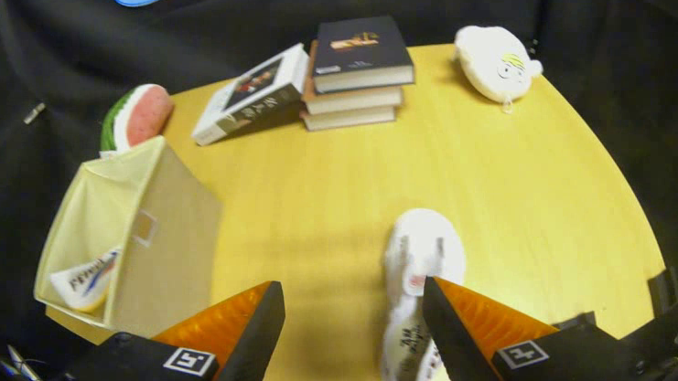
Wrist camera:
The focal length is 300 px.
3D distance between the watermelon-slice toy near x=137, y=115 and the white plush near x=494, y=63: 77.4 cm
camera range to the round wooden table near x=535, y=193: 37.5 cm
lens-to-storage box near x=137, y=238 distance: 26.3 cm
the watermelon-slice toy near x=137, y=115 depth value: 57.4 cm
